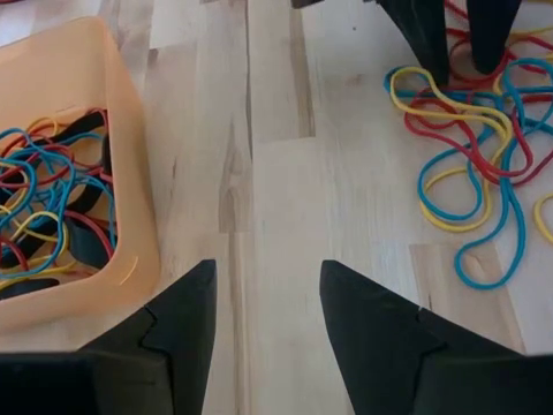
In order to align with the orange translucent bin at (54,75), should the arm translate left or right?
Should be left.
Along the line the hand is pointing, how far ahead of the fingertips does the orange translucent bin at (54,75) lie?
About 0.19 m.
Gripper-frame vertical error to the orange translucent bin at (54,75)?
It's 0.06 m up.
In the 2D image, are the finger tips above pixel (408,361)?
Yes.
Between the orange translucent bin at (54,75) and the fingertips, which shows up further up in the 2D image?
In the 2D image, the orange translucent bin at (54,75) appears further up.
